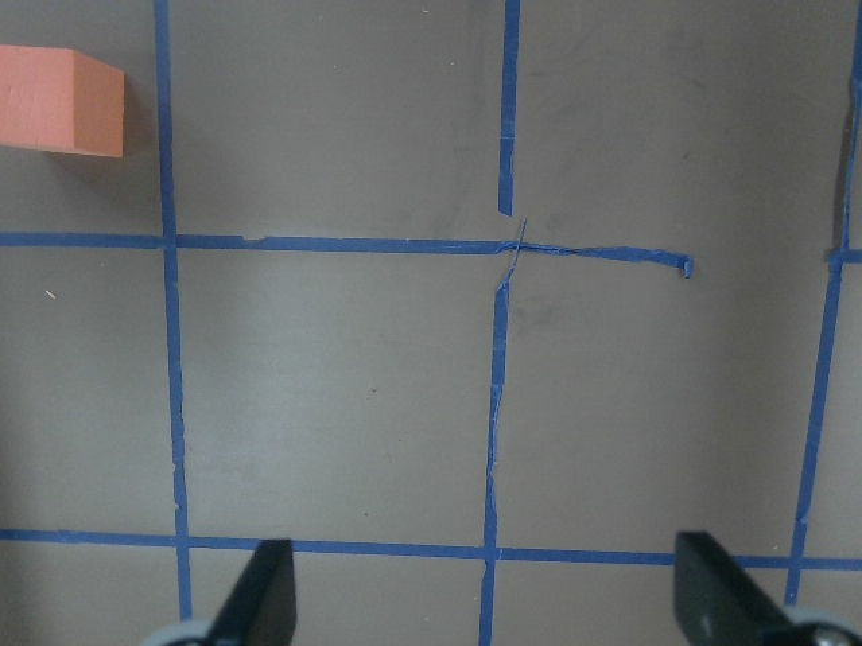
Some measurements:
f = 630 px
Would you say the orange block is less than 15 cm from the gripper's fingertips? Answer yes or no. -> no
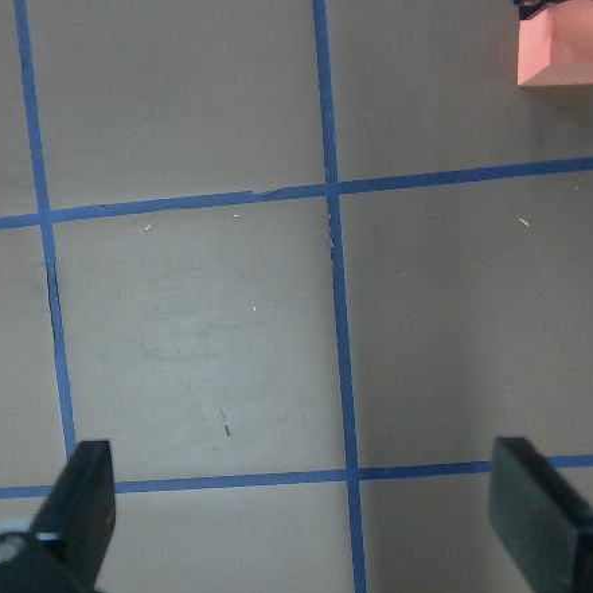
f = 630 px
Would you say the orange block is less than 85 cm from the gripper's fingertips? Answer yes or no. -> yes
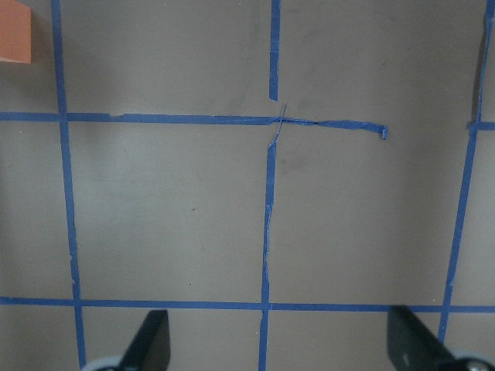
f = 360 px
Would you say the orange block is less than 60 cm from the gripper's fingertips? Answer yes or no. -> yes
